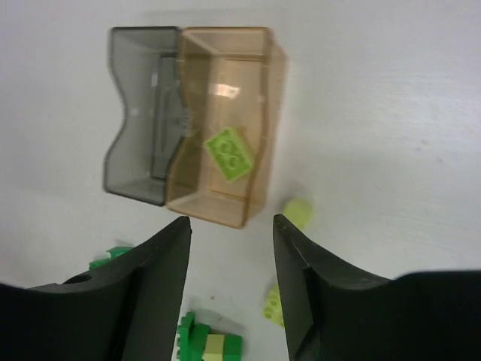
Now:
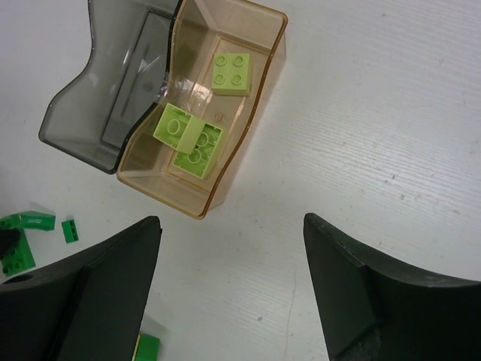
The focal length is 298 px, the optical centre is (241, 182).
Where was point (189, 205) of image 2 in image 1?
[231, 218]
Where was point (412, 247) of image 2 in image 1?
[464, 207]
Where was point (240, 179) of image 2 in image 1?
[274, 180]
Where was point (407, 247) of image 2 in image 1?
[458, 209]
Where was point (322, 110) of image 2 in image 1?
[334, 97]
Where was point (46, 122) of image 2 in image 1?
[106, 176]
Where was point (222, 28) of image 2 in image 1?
[224, 51]
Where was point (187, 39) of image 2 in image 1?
[195, 73]
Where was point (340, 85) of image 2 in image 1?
[346, 67]
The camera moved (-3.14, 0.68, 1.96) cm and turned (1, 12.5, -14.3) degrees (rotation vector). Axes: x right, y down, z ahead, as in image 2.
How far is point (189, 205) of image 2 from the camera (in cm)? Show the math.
Match in image 1: (231, 218)
Lens distortion: small
Without the rotation = (231, 218) rotated by (-1, -12.5, 14.3) degrees = (155, 213)
Disparity in x = 155 - 189 = -34 px
Pixels from centre = 155 - 241 = -86 px
Depth = (focal length * move right - pixels from centre * move ahead) / disparity = (298 * (-3.14) - (-86) * 1.96) / (-34) = (-935.72 - (-168.56)) / (-34) = -767.16 / (-34) = 22.6 cm
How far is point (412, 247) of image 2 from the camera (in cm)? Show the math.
Match in image 1: (464, 207)
Lens distortion: small
Without the rotation = (464, 207) rotated by (-1, -12.5, 14.3) degrees = (365, 249)
Disparity in x = 365 - 412 = -47 px
Pixels from centre = 365 - 241 = 124 px
Depth = (focal length * move right - pixels from centre * move ahead) / disparity = (298 * (-3.14) - 124 * 1.96) / (-47) = (-935.72 - 243.04) / (-47) = -1178.76 / (-47) = 25.1 cm
